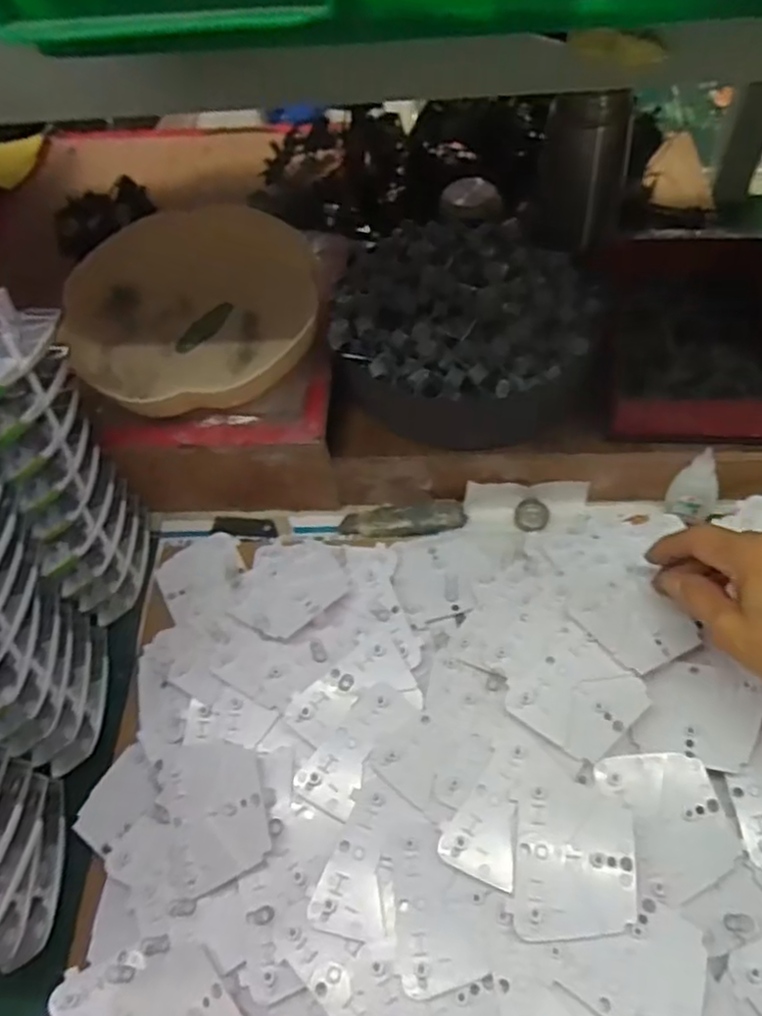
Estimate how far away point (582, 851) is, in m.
0.362
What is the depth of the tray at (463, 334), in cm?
52.8
